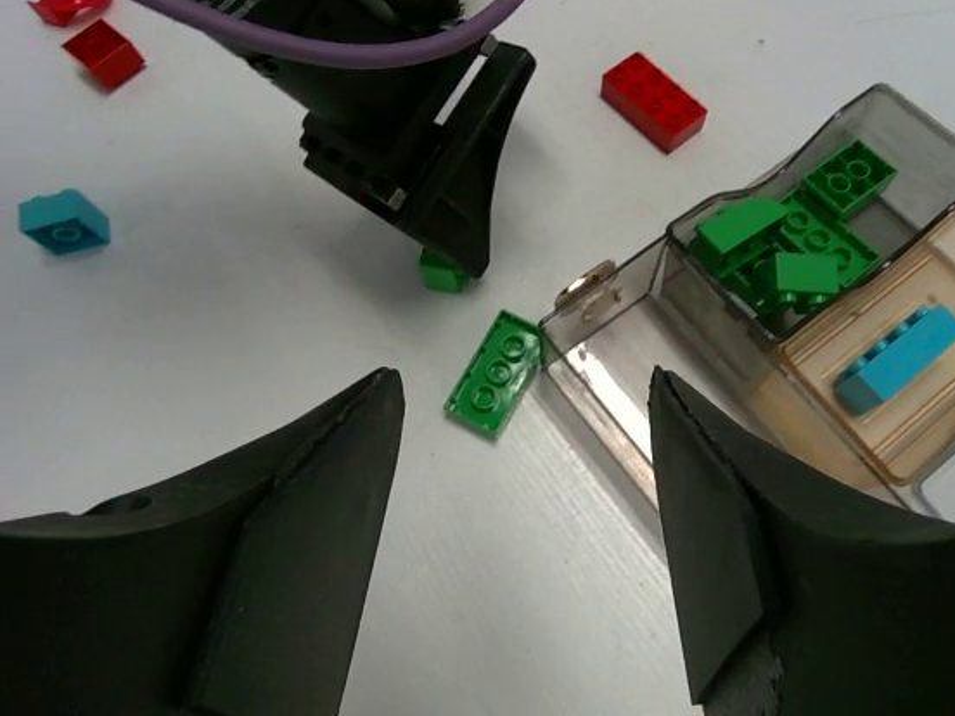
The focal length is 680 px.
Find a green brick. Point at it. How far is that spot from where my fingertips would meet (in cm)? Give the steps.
Where the fingertips would meet: pixel (525, 386), depth ≈ 14.9 cm
Green brick: pixel (855, 175), depth ≈ 40.2 cm
Ahead = object depth - fingertip depth = 40.2 - 14.9 = 25.3 cm
Right of the fingertips ≈ 18.6 cm
Down from the fingertips ≈ -9.7 cm
Total distance = sqrt(ahead^2 + right^2 + down^2) = sqrt(25.3^2 + 18.6^2 + (-9.7)^2) = 32.9 cm
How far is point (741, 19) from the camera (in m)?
0.473
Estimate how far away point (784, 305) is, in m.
0.333
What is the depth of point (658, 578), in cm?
33.2
